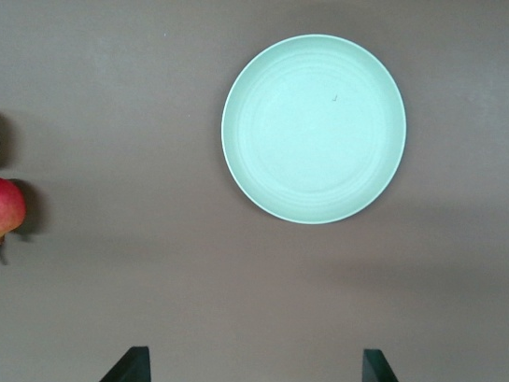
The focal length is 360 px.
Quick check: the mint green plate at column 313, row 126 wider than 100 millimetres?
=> yes
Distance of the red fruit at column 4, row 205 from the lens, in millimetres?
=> 453 millimetres
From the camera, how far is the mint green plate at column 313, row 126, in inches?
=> 18.1 inches
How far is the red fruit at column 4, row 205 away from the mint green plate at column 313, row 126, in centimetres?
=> 40.5 centimetres
